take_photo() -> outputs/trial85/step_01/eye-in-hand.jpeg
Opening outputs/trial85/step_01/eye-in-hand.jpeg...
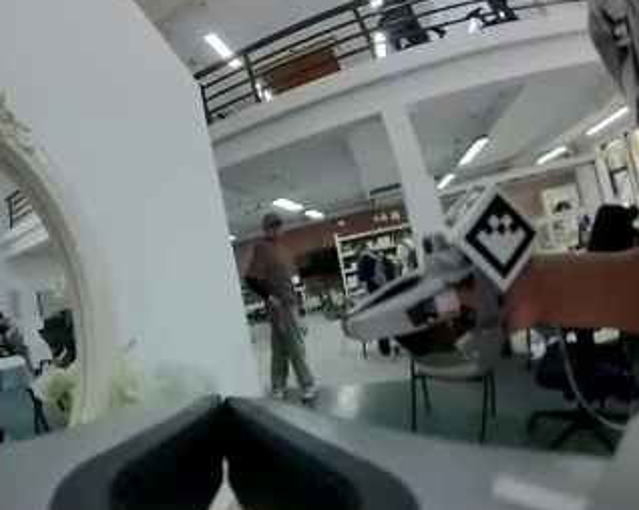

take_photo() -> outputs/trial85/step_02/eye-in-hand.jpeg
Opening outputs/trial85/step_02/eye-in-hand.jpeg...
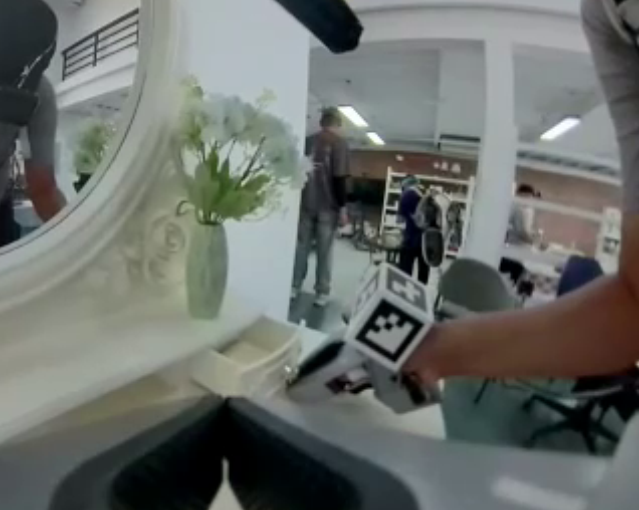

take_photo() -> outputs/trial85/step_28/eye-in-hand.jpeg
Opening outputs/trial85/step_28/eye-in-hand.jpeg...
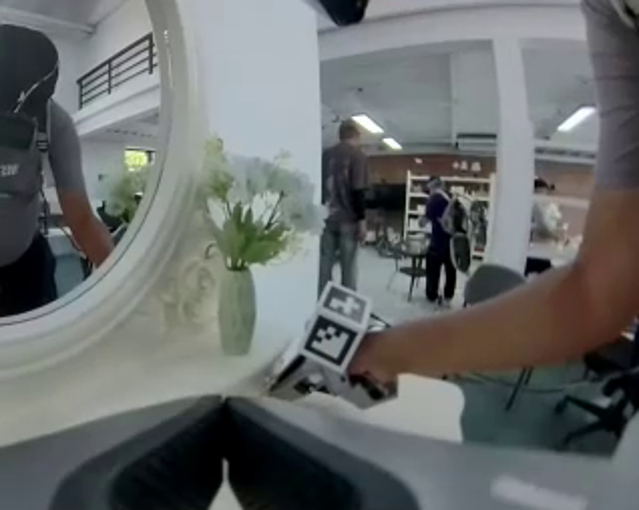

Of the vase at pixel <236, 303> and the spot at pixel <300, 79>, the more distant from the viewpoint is the spot at pixel <300, 79>.
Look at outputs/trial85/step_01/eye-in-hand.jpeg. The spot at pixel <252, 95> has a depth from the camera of 2.800 meters.
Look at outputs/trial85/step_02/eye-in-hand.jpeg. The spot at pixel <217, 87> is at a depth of 0.519 meters.
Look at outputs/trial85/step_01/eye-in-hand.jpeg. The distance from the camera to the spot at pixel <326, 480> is 0.067 meters.
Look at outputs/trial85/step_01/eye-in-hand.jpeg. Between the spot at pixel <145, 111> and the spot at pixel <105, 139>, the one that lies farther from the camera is the spot at pixel <145, 111>.
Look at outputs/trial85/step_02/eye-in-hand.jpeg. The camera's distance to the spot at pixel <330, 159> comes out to 2.538 meters.
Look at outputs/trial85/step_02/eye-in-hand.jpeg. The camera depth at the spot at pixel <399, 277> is 0.348 meters.
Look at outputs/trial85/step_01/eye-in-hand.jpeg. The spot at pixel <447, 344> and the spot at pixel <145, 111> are 0.910 meters apart.
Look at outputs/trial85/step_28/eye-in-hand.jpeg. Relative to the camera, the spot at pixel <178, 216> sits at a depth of 0.434 meters.
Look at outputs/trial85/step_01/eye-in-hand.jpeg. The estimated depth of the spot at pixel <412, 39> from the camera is 2.705 meters.
